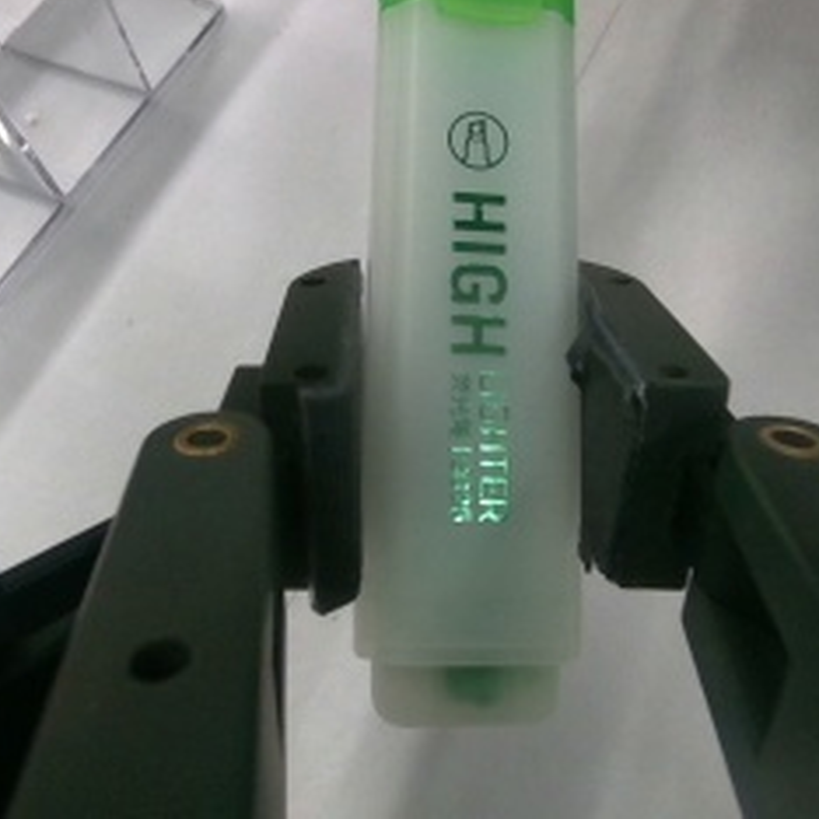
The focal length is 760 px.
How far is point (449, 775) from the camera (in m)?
0.135
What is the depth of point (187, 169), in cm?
20.2
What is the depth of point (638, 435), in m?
0.072
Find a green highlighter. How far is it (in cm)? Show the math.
Location: (470, 600)
Opposite edges: (365, 351), (565, 351)
Size in pixels = 565 - 365 = 200 px
Real size ≈ 2.1 cm
Distance = focal length · real size / size in pixels = 760 · 2.1 / 200 = 8.0 cm
